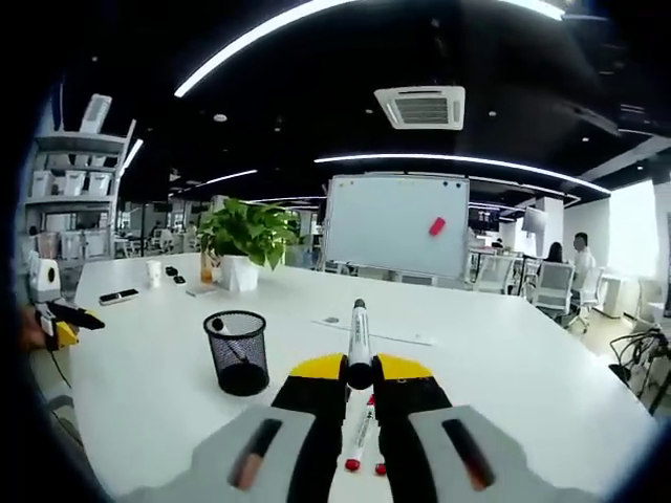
Question: What's the actual width across the whiteboard? [cm] Leave out the unit.
Answer: 60.3

Question: If you measured straight from the whiteboard at (395, 224) to the marker at (359, 341) with a ruler, what would you get? [cm] Leave out the unit.
Answer: 123.7

Question: Depth reading at the whiteboard? [cm] Leave out the unit.
Answer: 131.2

